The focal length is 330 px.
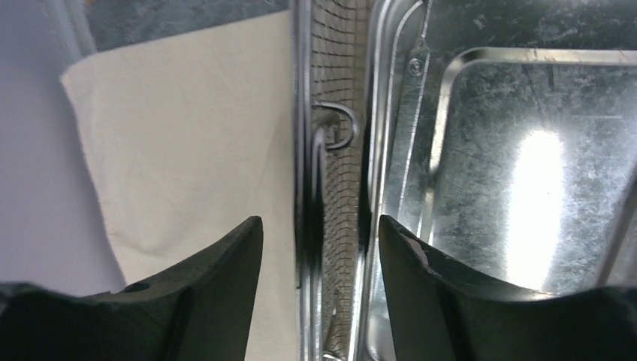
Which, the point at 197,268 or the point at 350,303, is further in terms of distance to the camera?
the point at 350,303

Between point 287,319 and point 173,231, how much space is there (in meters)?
0.10

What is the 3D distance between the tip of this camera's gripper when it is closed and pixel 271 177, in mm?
55

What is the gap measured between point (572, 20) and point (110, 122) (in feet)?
0.82

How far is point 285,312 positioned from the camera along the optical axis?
224 millimetres

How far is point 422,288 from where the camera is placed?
0.08 meters

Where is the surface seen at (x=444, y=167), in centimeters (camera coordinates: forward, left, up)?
(16.3, -6.1, 0.7)

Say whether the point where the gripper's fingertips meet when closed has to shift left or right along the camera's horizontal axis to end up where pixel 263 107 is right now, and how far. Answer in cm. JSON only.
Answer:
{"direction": "left", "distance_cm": 3.1}

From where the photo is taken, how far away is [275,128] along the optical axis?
0.18 meters

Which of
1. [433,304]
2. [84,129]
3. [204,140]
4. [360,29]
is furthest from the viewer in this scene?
[84,129]

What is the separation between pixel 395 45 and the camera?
141 mm

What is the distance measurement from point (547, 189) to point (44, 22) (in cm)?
30.6

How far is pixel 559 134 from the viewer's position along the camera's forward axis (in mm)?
145

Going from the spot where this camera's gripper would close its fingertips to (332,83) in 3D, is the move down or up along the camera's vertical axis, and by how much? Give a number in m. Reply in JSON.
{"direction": "up", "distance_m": 0.060}

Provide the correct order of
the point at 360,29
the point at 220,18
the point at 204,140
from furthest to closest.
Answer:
the point at 204,140
the point at 220,18
the point at 360,29

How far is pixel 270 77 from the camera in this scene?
173 millimetres

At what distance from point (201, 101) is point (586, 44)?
0.607 ft

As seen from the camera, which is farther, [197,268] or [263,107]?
[263,107]

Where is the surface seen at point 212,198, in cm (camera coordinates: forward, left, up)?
(20.5, 7.0, -1.1)

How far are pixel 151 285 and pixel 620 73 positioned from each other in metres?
0.18

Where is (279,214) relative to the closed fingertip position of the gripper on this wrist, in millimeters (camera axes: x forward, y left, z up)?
(50, 25, -2)

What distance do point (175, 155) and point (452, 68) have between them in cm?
16.3

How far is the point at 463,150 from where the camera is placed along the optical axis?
0.519 feet

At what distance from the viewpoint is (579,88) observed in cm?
13.7

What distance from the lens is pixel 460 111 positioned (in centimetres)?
15.2

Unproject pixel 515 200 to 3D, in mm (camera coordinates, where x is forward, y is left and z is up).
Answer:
(160, -95, -9)
